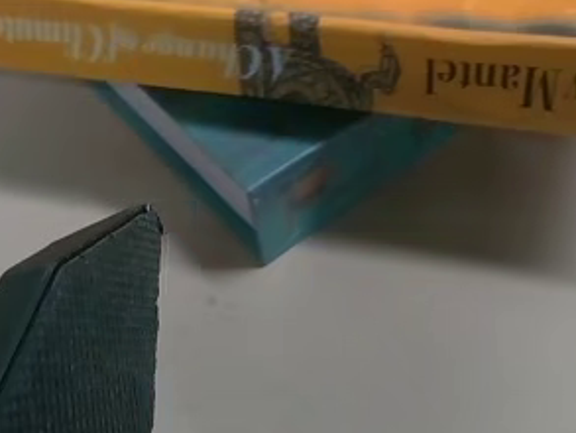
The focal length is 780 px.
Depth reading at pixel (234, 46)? 7.1 inches
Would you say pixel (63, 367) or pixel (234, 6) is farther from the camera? pixel (234, 6)
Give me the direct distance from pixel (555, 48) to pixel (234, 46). 2.9 inches
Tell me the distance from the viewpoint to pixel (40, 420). 2.8 inches
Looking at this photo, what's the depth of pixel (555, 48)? 6.4 inches
